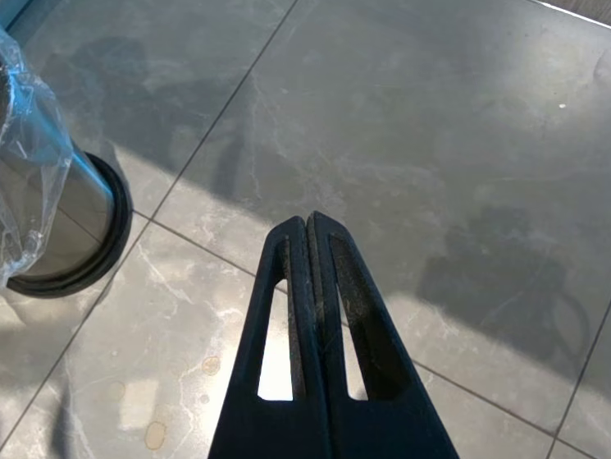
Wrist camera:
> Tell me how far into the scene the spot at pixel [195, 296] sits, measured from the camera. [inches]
28.0 inches
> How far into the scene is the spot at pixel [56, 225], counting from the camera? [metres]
0.609 metres
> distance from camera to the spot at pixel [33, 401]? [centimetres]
66.4 centimetres
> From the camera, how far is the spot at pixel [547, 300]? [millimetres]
701 millimetres
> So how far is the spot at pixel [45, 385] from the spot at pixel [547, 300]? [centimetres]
67.2 centimetres
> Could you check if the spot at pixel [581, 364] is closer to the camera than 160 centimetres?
yes
